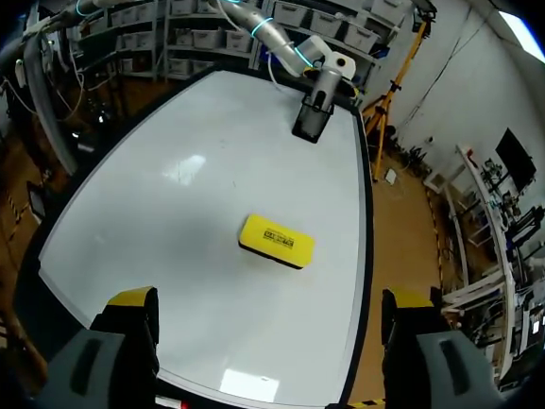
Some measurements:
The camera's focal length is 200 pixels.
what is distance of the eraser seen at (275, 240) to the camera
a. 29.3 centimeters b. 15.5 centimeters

a.

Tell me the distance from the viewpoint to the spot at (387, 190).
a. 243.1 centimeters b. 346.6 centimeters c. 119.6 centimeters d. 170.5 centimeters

d.

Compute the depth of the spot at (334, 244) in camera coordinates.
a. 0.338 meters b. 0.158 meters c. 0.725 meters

a.

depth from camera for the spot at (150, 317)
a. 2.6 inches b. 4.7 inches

a.

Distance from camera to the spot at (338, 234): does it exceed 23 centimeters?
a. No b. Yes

b.

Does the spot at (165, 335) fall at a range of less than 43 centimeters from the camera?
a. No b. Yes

b.

